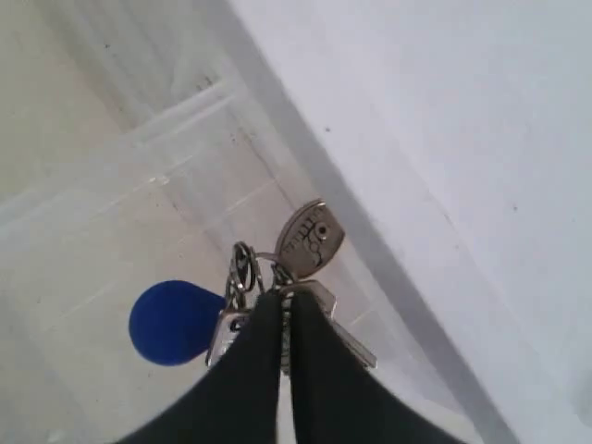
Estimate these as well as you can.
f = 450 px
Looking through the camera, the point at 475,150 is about 13.7 centimetres away.
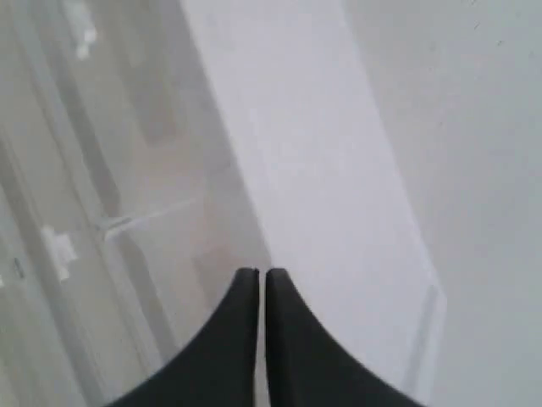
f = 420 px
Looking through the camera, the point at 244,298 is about 9.7 centimetres away.
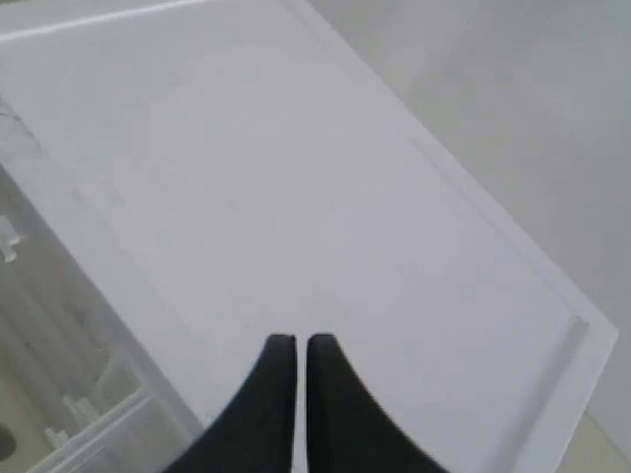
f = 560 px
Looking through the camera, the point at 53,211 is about 23.3 centimetres away.
